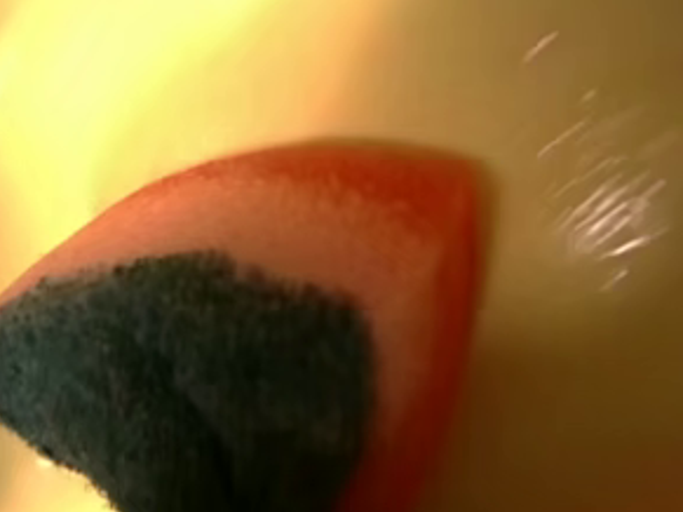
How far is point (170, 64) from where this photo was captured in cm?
10.2

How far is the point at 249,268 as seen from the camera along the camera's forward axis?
100mm

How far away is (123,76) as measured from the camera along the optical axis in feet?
0.342

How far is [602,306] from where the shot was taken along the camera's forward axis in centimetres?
9.2

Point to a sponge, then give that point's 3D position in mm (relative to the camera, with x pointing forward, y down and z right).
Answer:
(299, 238), at (97, -2, -6)

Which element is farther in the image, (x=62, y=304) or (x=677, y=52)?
(x=62, y=304)

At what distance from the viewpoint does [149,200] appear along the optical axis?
106 millimetres

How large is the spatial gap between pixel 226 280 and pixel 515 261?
3.7 centimetres

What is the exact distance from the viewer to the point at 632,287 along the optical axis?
0.297 ft

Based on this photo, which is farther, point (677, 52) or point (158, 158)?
point (158, 158)

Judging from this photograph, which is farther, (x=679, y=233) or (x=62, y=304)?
(x=62, y=304)

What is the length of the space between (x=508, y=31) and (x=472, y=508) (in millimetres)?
60

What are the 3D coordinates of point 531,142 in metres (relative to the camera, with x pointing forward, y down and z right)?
(0.093, -0.013, 0.022)

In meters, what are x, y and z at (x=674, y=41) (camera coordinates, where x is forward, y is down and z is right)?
(0.085, -0.023, 0.035)

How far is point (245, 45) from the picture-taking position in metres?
0.100

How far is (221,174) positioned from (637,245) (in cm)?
5.2

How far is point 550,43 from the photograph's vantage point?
0.297 ft

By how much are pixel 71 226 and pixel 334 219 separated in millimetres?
43
